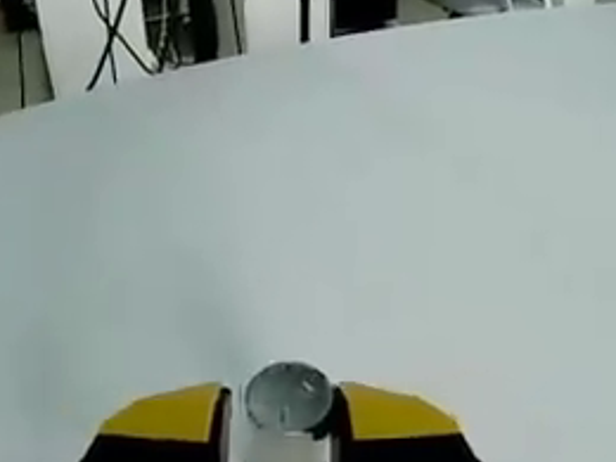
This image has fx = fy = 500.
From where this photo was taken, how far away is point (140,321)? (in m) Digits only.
0.200
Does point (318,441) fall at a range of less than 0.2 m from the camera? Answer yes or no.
yes
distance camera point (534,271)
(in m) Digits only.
0.226
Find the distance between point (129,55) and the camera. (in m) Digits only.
1.726
